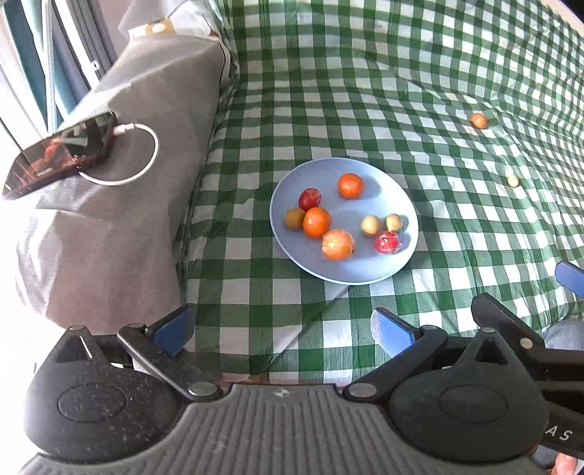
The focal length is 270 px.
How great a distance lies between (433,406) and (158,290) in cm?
24.8

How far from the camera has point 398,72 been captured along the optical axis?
513 millimetres

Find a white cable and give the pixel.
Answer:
(157, 145)

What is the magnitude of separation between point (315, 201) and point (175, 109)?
0.224 m

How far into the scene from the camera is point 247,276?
32.0 centimetres

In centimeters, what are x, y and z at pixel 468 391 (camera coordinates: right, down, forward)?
(4.7, 3.8, 4.9)

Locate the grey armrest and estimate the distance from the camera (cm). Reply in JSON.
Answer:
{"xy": [146, 102], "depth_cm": 26.9}

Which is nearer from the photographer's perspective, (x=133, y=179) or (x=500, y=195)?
(x=133, y=179)

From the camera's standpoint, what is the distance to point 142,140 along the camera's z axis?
245mm

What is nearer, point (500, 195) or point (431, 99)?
point (500, 195)

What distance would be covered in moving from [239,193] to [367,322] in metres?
0.244

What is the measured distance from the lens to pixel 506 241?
0.342m

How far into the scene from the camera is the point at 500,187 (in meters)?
0.397

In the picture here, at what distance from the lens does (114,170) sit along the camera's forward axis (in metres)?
0.219

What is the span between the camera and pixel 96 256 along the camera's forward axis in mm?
192

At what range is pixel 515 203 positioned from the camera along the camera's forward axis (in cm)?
38.3

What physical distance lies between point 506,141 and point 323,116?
447 millimetres

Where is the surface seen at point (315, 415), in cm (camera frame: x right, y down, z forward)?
(0.7, 3.8, 5.1)

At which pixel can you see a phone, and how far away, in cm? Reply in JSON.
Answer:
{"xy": [58, 157], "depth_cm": 19.7}

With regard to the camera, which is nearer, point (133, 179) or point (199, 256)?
point (133, 179)
